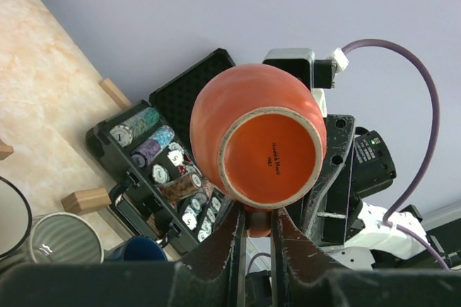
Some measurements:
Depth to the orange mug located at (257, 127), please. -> 11.0 cm
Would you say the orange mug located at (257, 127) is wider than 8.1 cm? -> no
